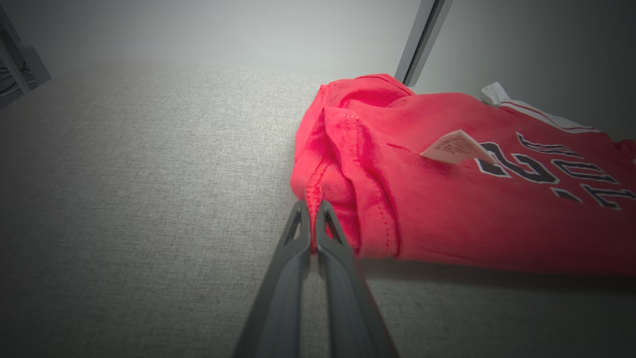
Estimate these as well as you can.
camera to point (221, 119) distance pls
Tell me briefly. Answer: 21.8 centimetres.
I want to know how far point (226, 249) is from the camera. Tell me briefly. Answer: About 13.6 centimetres from the camera.
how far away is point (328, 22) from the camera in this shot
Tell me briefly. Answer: Point (328, 22) sits about 55.3 centimetres away.
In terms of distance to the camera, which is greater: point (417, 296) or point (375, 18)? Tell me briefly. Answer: My answer is point (375, 18).
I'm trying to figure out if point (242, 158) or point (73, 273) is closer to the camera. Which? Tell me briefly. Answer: Point (73, 273).
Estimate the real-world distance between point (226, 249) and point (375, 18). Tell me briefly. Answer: Close to 62.2 centimetres.
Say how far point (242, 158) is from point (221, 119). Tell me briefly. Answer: Estimated: 6.0 centimetres.
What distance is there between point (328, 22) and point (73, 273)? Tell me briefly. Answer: It comes to 63.2 centimetres.
